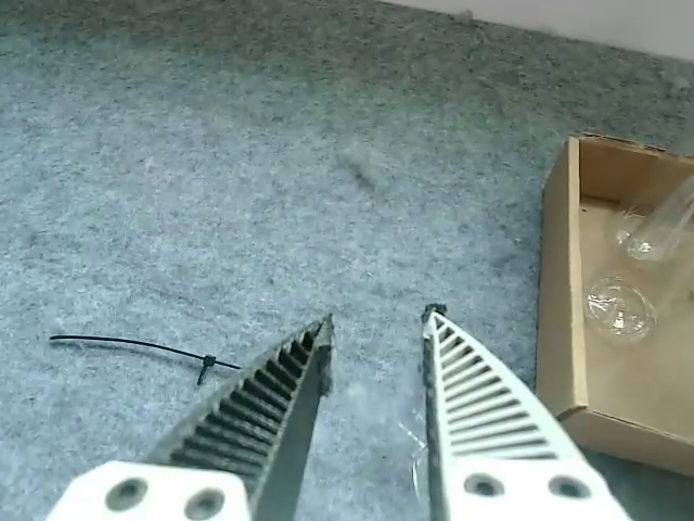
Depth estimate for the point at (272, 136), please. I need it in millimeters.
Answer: 306
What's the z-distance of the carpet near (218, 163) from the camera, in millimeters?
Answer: 291
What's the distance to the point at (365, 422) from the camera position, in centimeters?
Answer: 21.5
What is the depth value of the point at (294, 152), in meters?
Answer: 0.299
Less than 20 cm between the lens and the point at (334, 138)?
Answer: no
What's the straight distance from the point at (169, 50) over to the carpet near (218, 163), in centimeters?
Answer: 11.6
